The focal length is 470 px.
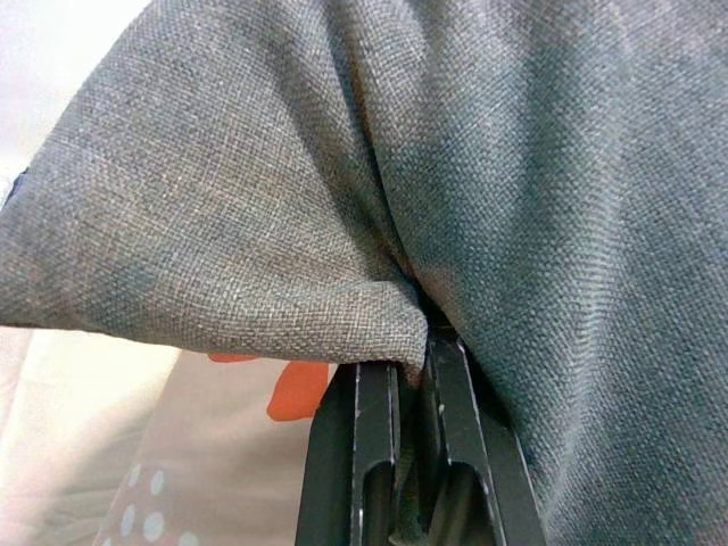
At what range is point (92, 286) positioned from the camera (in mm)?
64

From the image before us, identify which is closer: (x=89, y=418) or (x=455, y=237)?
(x=455, y=237)

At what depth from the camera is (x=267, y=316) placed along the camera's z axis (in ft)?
0.24

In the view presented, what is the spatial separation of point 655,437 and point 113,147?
99 millimetres

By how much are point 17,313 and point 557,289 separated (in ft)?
0.26

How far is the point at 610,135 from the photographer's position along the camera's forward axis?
0.07 meters

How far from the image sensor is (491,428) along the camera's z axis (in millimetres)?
69

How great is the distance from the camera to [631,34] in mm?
73

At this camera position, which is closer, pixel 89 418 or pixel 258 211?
pixel 258 211

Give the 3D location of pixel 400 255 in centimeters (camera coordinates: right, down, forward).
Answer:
(0.6, -0.3, 8.6)

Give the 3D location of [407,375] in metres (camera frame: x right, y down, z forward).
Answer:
(0.006, 0.018, 0.079)

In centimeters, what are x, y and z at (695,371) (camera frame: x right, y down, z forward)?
(5.3, 1.6, 7.5)

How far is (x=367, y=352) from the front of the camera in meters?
0.07

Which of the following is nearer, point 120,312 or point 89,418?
point 120,312

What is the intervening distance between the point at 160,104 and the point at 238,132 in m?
0.01

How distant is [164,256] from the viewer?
67mm

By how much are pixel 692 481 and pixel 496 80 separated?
73 mm

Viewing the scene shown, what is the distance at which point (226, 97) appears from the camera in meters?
0.08

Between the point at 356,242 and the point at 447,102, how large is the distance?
0.03 metres

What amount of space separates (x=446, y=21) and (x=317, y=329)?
54mm

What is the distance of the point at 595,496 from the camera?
0.08 metres
